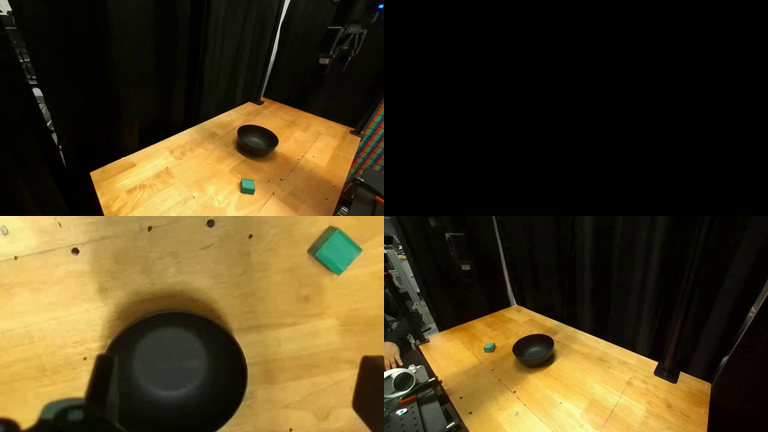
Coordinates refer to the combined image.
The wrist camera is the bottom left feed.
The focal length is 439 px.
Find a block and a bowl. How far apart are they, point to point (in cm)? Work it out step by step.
Block: pixel (335, 250), depth ≈ 44.8 cm
Bowl: pixel (179, 376), depth ≈ 50.3 cm
Offset in the image plane ≈ 20.5 cm
Depth offset = 50.3 - 44.8 = 5.5 cm
Total distance = sqrt(offset in the image plane^2 + depth offset^2) = sqrt(20.5^2 + 5.5^2) = 21.2 cm
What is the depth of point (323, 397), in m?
0.524
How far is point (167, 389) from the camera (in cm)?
50.9
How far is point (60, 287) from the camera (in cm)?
46.7
